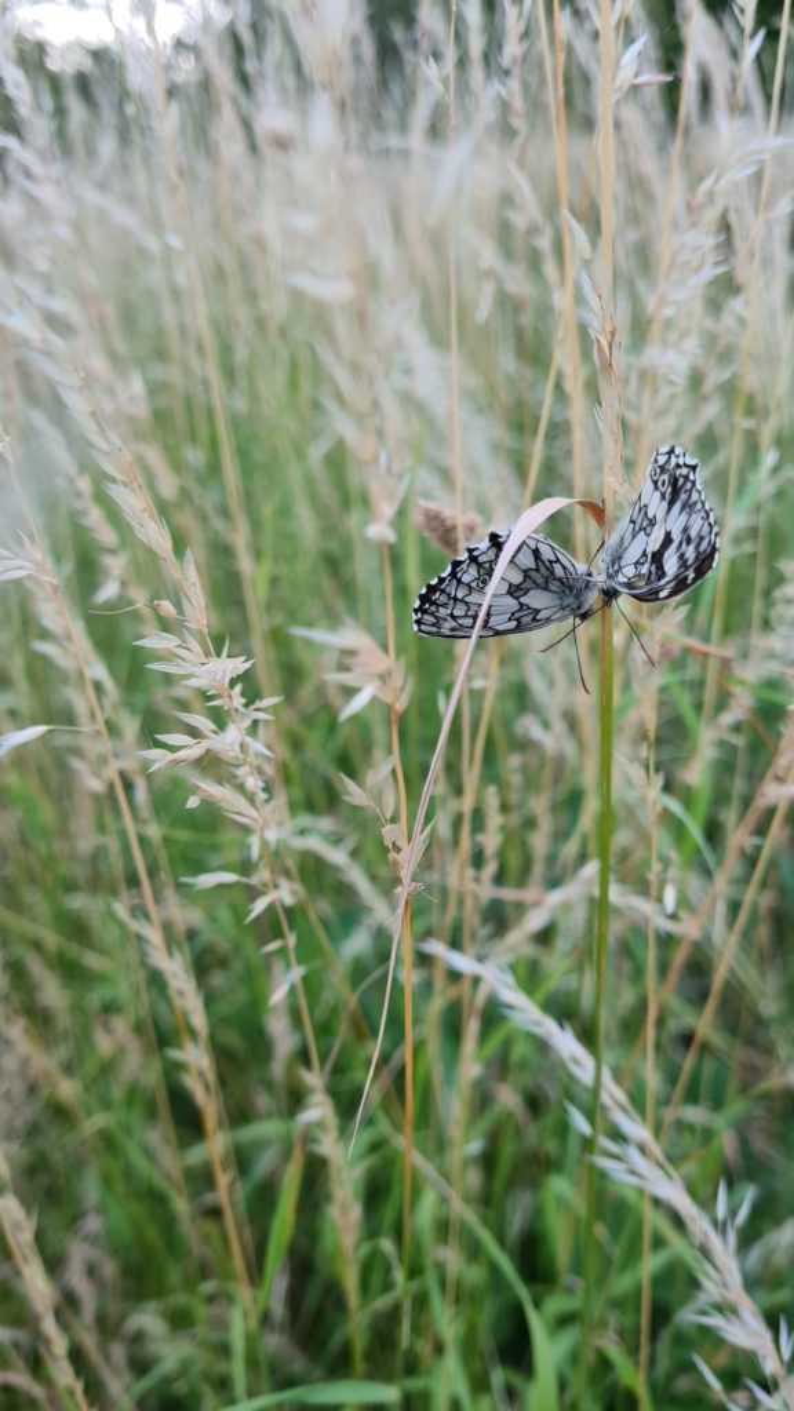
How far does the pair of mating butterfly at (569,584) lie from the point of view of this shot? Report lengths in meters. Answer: roughly 0.232 m
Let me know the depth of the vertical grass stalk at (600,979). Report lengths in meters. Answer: roughly 0.252 m
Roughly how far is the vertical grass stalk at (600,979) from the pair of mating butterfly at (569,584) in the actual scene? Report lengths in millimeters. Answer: roughly 76 mm
